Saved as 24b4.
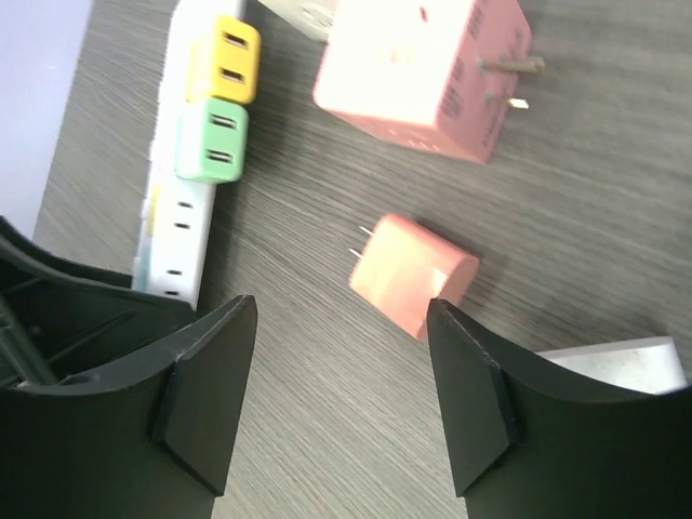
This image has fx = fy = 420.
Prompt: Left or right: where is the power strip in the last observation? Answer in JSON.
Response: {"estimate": "left"}

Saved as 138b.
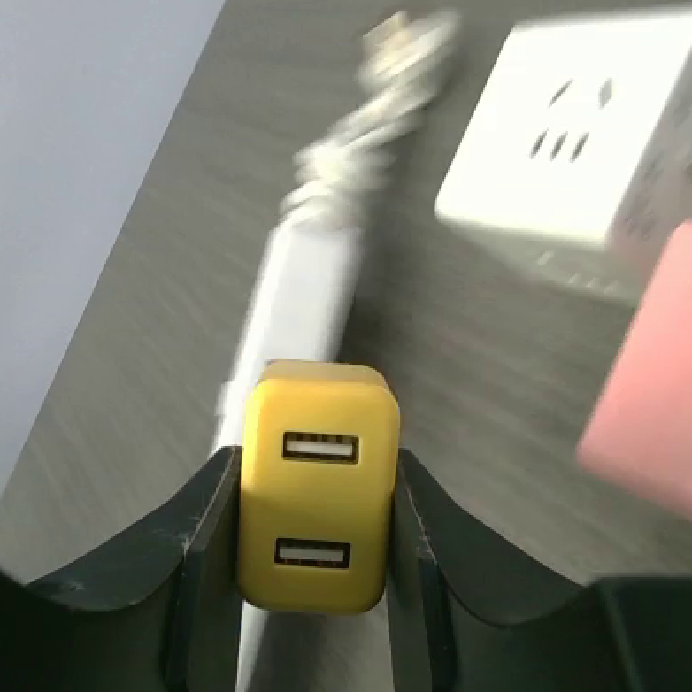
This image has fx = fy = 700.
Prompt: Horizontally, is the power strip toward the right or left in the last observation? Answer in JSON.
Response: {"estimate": "right"}

